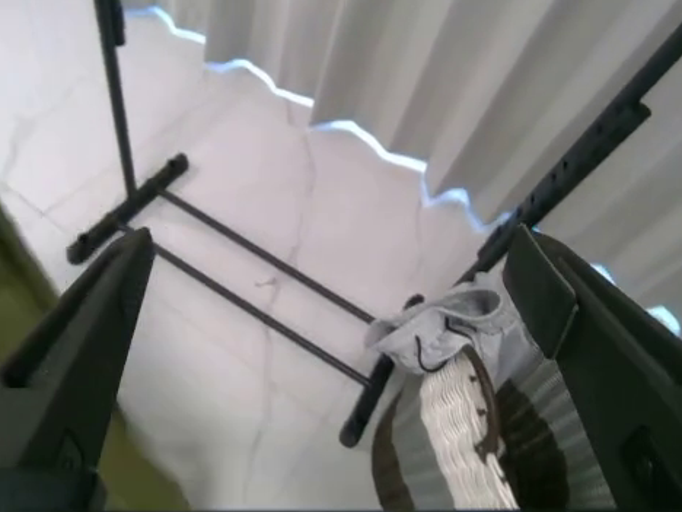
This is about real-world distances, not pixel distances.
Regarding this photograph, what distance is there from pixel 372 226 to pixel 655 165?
664 millimetres

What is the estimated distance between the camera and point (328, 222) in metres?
1.282

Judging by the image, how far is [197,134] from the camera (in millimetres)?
1327

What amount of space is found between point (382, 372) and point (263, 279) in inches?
13.79

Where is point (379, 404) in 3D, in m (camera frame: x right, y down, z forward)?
(0.079, 0.317, 1.021)

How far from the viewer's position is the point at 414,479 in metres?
0.770

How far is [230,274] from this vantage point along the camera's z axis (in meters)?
1.110

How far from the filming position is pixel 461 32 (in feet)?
3.791

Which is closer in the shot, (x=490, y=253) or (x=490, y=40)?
(x=490, y=253)

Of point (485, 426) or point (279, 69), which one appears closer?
point (485, 426)

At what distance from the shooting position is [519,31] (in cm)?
107.7

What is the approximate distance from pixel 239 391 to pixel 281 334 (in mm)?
159

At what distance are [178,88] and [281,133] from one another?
13.94 inches

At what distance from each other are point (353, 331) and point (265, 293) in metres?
0.224

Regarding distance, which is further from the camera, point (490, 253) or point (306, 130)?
point (306, 130)

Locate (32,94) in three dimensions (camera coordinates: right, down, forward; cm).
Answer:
(-87.2, -45.9, 124.6)

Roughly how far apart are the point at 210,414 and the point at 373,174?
2.747 ft

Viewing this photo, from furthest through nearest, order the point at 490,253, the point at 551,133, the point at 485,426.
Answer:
the point at 551,133, the point at 490,253, the point at 485,426

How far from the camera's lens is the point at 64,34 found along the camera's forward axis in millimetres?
1408

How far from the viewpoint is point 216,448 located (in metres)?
0.893

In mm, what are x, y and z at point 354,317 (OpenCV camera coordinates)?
(29, 146, 1139)

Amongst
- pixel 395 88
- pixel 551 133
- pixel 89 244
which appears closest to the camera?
pixel 89 244

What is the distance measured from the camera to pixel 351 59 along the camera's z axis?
131.5 centimetres
